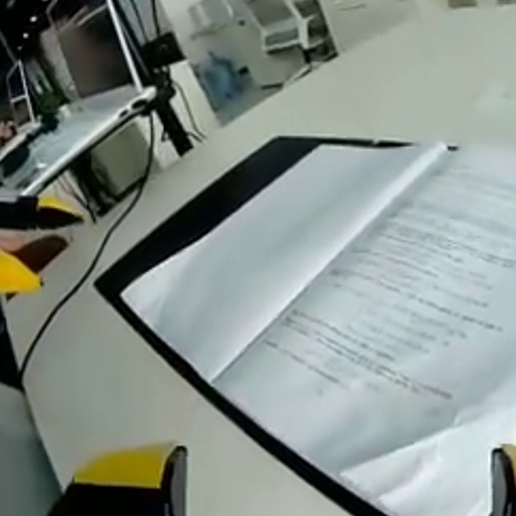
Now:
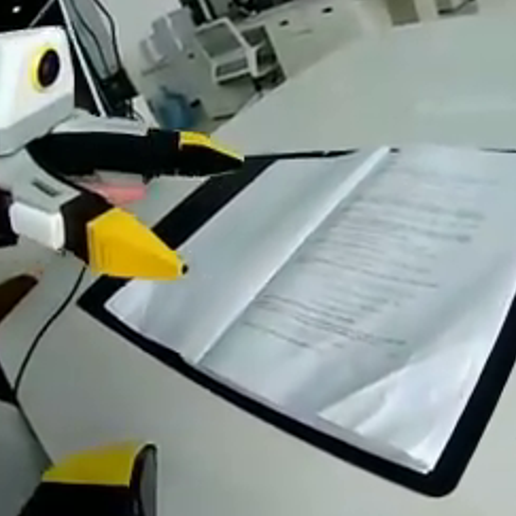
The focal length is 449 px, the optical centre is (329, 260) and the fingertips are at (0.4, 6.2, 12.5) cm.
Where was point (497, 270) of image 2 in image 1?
out of view
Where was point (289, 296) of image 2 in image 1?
[321, 316]
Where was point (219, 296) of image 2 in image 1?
[242, 304]
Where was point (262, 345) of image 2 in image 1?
[285, 372]
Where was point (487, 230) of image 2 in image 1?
out of view
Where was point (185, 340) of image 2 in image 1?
[202, 351]
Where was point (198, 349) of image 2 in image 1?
[215, 364]
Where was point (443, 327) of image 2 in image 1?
[498, 380]
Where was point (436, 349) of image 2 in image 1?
[487, 409]
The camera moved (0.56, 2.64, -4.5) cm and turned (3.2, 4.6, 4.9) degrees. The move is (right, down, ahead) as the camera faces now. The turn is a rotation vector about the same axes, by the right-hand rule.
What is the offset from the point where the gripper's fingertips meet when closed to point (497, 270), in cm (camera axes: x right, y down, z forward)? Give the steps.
Match in image 1: out of view, so can't triangulate
Estimated depth ~ 27.8 cm
Right of the camera ~ 10.9 cm
Down from the camera ~ 0.7 cm
From the fingertips = (right, down, depth) - fingertips = (10.9, 0.7, 27.8) - (0.4, 6.2, 12.5) = (10.5, -5.5, 15.3) cm
Would the fingertips close on that exact spot? no
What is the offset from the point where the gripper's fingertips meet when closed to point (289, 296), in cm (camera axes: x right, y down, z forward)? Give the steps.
Match in image 1: (321, 316)
Lens distortion: small
Corrected for the turn = (321, 316) rotated by (-3.2, -4.6, -4.9) degrees = (291, 344)
Parallax in y = 344 - 296 = 48 px
Pixels from centre = 344 - 260 = 84 px
Depth = (focal length * move down - pixels from centre * move ahead) / parallax = (449 * 2.64 - 84 * (-4.5)) / 48 = (1185.36 - (-378)) / 48 = 1563.36 / 48 = 32.6 cm
Right of the camera = (x - centre x) * depth / focal length = (289 - 329) * 32.6 / 449 = -2.9 cm
Down from the camera = (y - centre y) * depth / focal length = (296 - 260) * 32.6 / 449 = 2.6 cm
From the fingertips = (right, down, depth) - fingertips = (-2.9, 2.6, 32.6) - (0.4, 6.2, 12.5) = (-3.3, -3.6, 20.1) cm
Would the fingertips close on that exact spot? no
